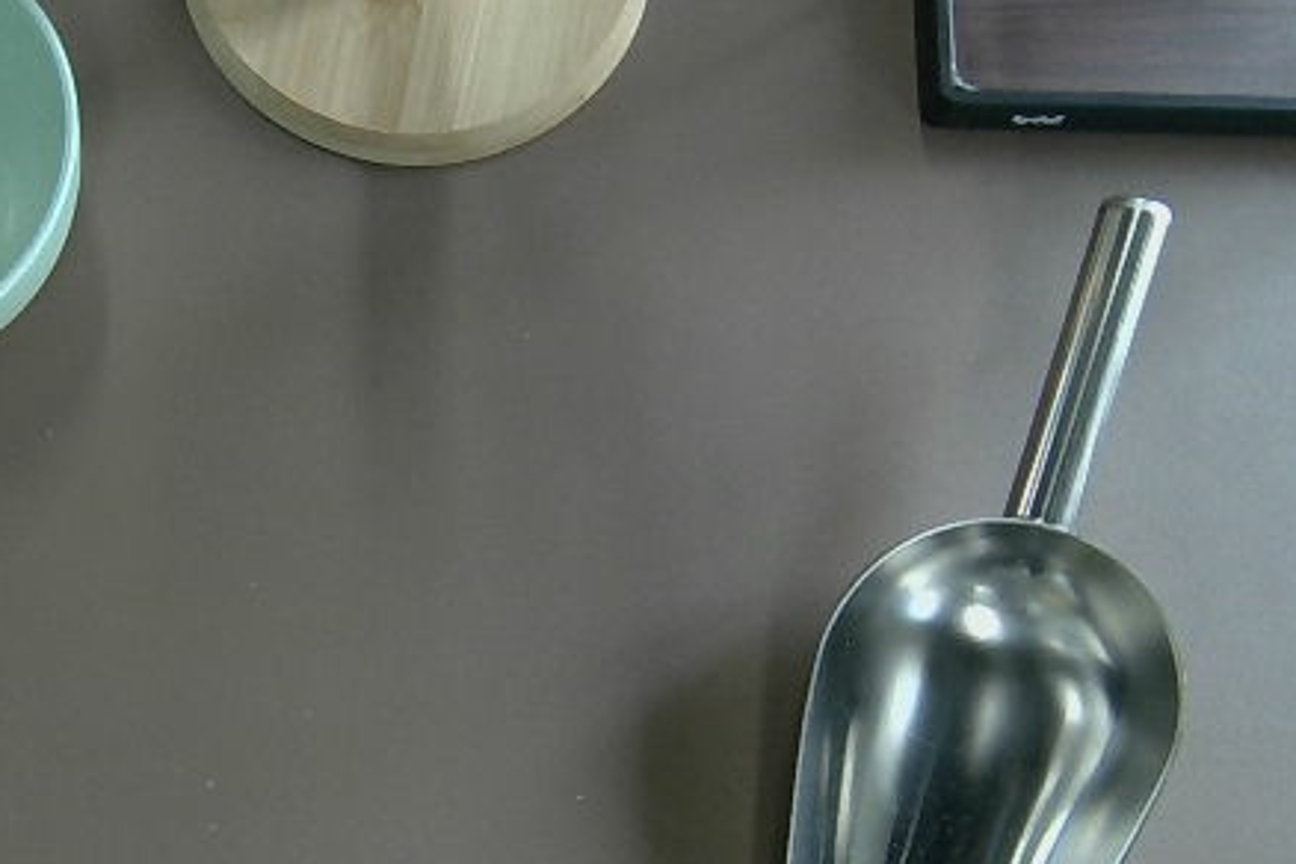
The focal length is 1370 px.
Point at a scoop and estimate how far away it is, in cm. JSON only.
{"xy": [980, 794], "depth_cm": 37.3}
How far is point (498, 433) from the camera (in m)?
0.41
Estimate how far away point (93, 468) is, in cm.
40.8
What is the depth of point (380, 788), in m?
0.39
